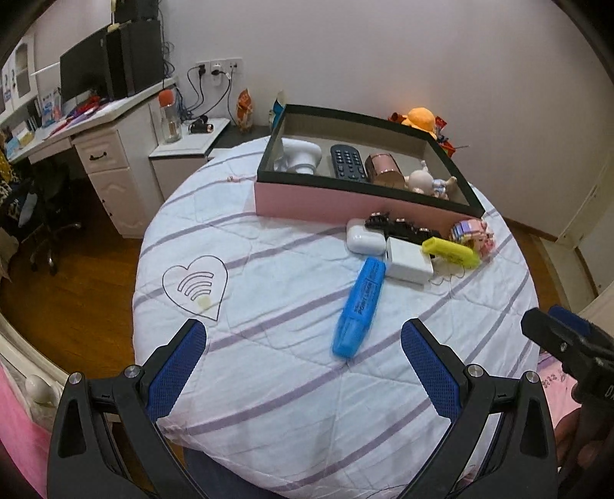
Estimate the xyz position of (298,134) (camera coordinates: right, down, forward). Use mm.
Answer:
(-5, -217, 395)

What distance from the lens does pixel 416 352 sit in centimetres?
9.0

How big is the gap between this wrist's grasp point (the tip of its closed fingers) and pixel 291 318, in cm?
6.4

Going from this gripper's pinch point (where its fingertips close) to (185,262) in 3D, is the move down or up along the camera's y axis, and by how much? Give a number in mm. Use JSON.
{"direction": "up", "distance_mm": 25}

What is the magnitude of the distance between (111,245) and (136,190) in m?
0.506

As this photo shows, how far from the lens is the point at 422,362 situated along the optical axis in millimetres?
83

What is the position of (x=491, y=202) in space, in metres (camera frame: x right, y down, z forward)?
(1.506, -0.397, 1.392)

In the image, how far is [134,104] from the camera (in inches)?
25.19

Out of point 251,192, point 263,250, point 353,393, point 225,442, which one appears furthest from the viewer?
point 251,192

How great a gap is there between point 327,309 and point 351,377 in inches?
2.45

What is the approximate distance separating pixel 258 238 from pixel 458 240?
23.0 cm

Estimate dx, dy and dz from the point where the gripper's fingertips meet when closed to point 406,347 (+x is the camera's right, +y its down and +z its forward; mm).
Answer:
(52, 12, -30)

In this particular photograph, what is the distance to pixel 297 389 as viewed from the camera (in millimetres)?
155

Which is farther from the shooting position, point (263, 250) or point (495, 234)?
point (495, 234)

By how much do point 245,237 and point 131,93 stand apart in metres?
1.024

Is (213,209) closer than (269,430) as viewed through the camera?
No

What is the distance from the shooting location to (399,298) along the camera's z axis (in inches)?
8.33

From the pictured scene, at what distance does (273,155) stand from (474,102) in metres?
1.386

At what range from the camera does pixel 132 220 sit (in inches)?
38.51

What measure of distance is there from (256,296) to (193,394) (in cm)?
9.9

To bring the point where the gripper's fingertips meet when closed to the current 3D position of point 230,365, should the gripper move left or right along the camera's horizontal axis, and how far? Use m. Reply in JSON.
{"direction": "left", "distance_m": 0.054}

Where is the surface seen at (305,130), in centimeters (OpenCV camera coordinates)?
(0.7, -22.3, 39.3)

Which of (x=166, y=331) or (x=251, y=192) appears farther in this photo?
(x=251, y=192)

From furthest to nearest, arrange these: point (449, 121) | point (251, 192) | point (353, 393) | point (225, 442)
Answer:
point (449, 121), point (251, 192), point (353, 393), point (225, 442)

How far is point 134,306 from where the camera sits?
0.184 m

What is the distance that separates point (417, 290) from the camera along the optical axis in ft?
0.719

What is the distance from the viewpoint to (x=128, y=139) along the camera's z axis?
2.221 ft
